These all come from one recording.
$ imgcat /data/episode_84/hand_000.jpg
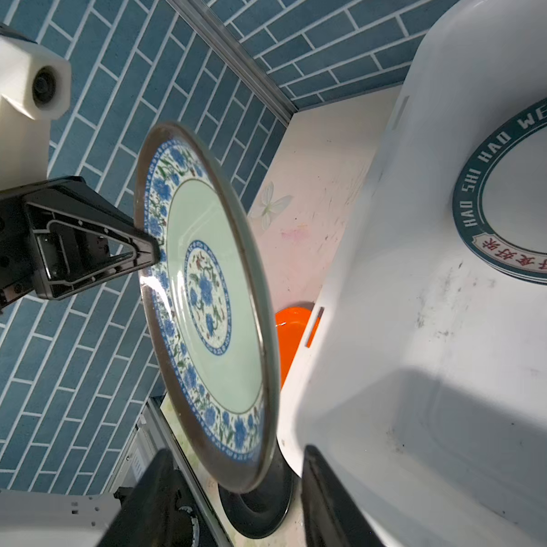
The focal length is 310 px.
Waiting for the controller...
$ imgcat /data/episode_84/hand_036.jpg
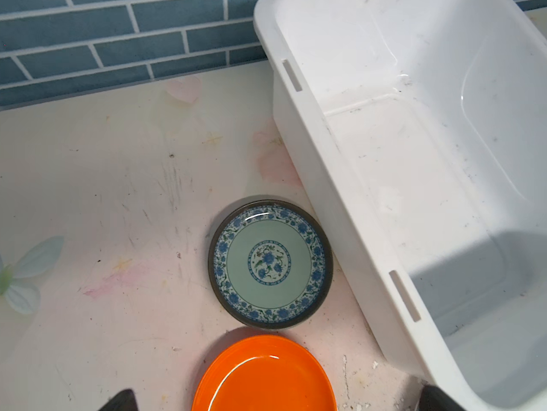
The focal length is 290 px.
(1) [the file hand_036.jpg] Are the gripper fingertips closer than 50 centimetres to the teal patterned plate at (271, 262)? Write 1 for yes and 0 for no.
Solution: 1
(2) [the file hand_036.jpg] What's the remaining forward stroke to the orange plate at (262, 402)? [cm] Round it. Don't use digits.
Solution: Fourteen centimetres.
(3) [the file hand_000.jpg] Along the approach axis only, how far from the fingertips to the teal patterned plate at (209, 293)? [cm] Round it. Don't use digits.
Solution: Nine centimetres.
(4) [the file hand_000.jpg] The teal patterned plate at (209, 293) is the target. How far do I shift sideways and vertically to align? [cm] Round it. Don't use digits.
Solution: One centimetre left, one centimetre up.
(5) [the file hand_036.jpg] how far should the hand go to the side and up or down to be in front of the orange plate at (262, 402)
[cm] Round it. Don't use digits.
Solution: One centimetre left, twenty centimetres down.
